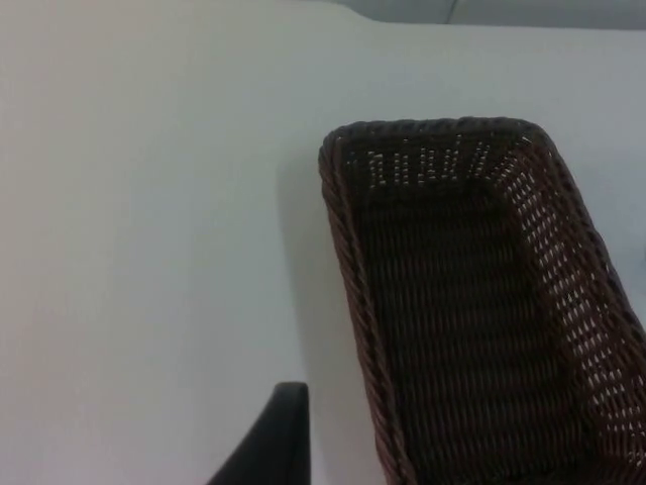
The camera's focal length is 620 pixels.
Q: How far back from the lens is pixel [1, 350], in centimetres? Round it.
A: 41 centimetres from the camera.
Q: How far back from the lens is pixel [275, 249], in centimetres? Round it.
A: 48 centimetres from the camera.
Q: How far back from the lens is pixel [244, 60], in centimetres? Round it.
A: 58 centimetres from the camera.
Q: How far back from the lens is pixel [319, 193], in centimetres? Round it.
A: 51 centimetres from the camera.
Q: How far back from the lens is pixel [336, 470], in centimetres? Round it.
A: 40 centimetres from the camera.
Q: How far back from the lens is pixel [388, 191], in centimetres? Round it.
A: 50 centimetres from the camera.
